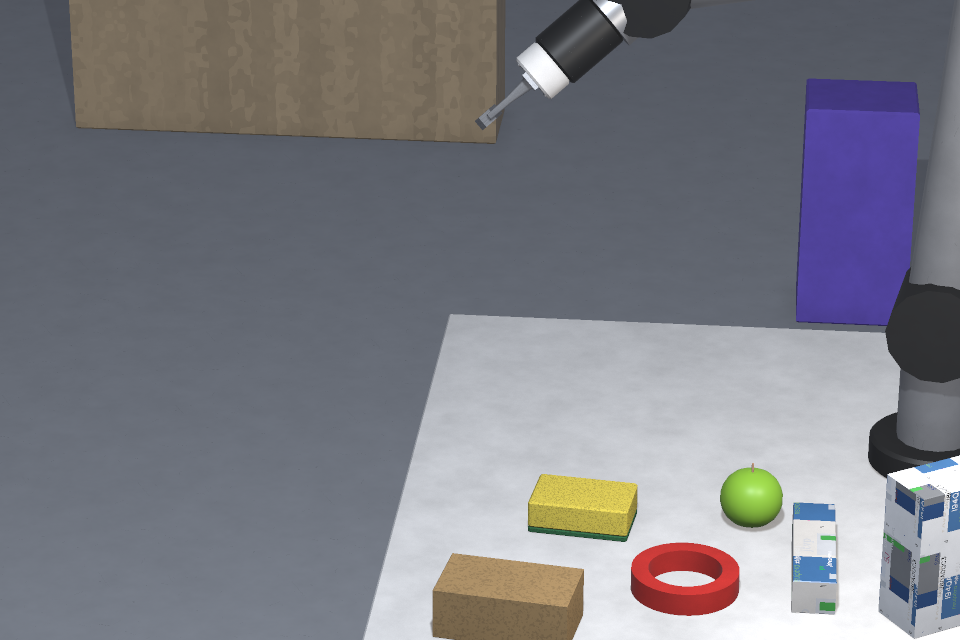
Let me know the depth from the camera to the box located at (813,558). Roughly 3.03 m
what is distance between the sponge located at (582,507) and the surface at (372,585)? Roughly 1.40 m
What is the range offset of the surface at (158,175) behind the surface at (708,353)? Roughly 2.47 m
